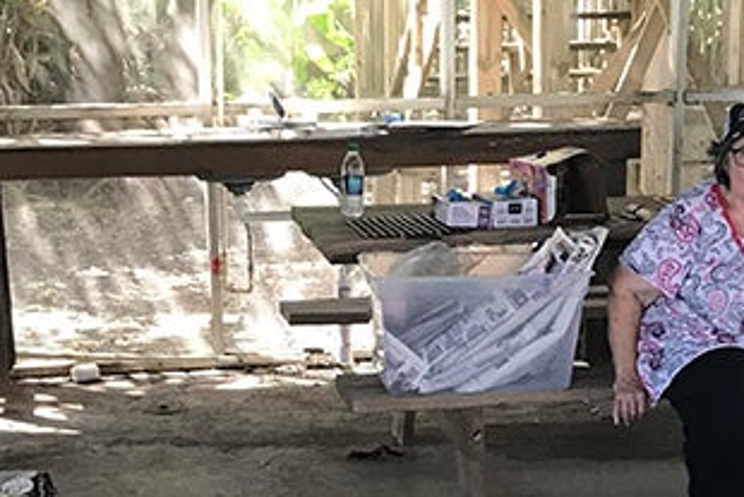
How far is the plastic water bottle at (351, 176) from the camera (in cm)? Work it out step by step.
Opposite edges: (353, 144), (353, 218)
True span ~ 26.7 cm
Apparent span = 218 - 144 = 74 px
Focal length ~ 1600 px
Distance from the camera = focal length * true span / apparent span = 1600 * 26.7 / 74 = 577.3 cm
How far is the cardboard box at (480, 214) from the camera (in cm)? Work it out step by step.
Opposite edges: (433, 210), (539, 216)
True span ~ 34.5 cm
Apparent span = sqrt((539 - 433)**2 + (216 - 210)**2) = 106 px
Distance from the camera = focal length * true span / apparent span = 1600 * 34.5 / 106 = 520.8 cm
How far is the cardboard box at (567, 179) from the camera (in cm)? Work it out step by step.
Opposite edges: (512, 178), (602, 178)
True span ~ 30.5 cm
Apparent span = 602 - 512 = 90 px
Distance from the camera = focal length * true span / apparent span = 1600 * 30.5 / 90 = 542.2 cm
